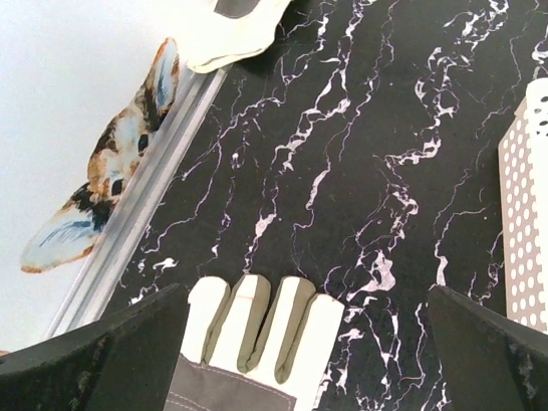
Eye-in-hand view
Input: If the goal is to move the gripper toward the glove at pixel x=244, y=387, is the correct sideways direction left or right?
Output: Left
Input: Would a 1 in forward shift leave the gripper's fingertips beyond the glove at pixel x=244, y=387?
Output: No
